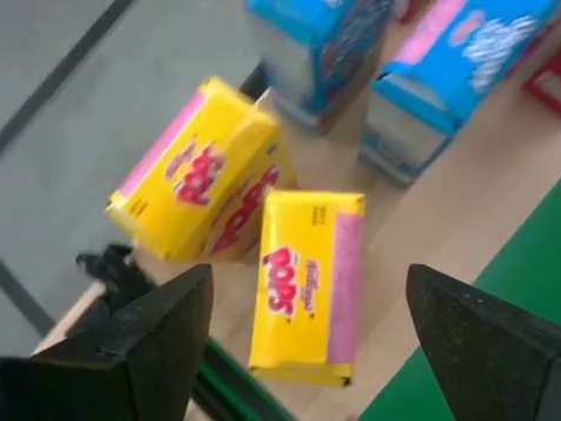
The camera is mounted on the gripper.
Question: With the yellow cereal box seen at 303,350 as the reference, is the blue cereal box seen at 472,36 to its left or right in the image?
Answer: Right

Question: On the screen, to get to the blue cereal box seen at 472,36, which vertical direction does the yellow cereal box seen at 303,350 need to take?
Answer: Up

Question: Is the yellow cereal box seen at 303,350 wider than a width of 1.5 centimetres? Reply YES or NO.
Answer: YES

